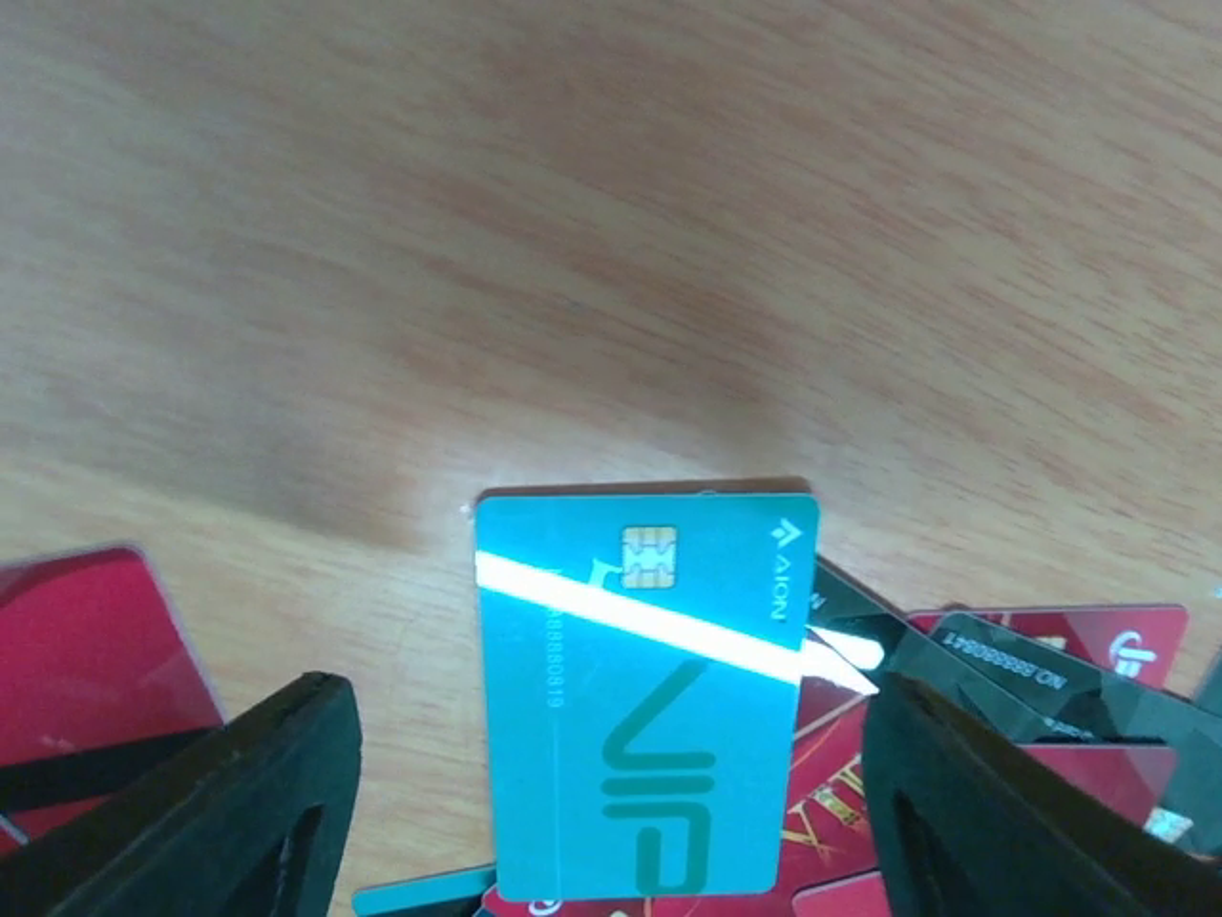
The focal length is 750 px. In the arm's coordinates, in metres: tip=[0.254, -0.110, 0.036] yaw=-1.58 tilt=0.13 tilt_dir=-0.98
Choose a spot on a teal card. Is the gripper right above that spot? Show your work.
Teal card: at (642, 619)
Going straight down, the gripper lands at: (592, 595)
Error right in the picture ≈ 0.008 m
Error up in the picture ≈ -0.005 m
Picture right, in the arm's axes = (cos(yaw), sin(yaw)) = (cos(-1.58), sin(-1.58)) = (-0.009, -1.000)
Picture up, in the arm's axes = (-sin(yaw), cos(yaw)) = (1.000, -0.009)
Move = error right · picture right + error up · picture up = 0.008 · (-0.009, -1.000) + (-0.005) · (1.000, -0.009) = (-0.005, -0.008) m
Goal = tip + move = (0.254, -0.110) + (-0.005, -0.008) = (0.249, -0.118) m
Length of the move = √((-0.005)² + (-0.008)²) = 0.009 m
Lined up (within 0.02 m)? 0.009 < 0.02, so yes
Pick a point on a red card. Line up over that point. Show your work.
Red card: at (100, 669)
Going straight down, the gripper lands at: (592, 595)
Error right in the picture ≈ -0.082 m
Error up in the picture ≈ -0.013 m
Picture right, in the arm's axes = (cos(yaw), sin(yaw)) = (cos(-1.58), sin(-1.58)) = (-0.009, -1.000)
Picture up, in the arm's axes = (-sin(yaw), cos(yaw)) = (1.000, -0.009)
Move = error right · picture right + error up · picture up = -0.082 · (-0.009, -1.000) + (-0.013) · (1.000, -0.009) = (-0.012, 0.082) m
Goal = tip + move = (0.254, -0.110) + (-0.012, 0.082) = (0.242, -0.028) m
Length of the move = √((-0.012)² + 0.082²) = 0.083 m
Lined up to begin with (within 0.02 m)? 0.083 ≥ 0.02, so no
